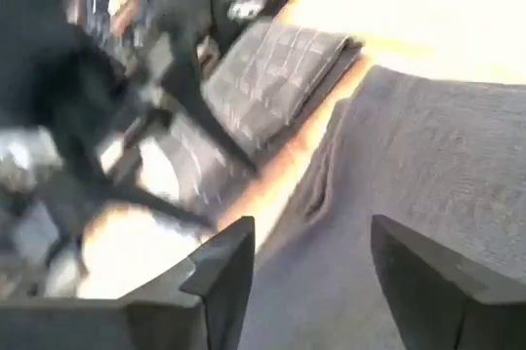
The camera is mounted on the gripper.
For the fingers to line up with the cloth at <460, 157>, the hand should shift 8.0 centimetres to the right.
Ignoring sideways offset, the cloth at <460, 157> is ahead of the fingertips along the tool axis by 6.4 centimetres.
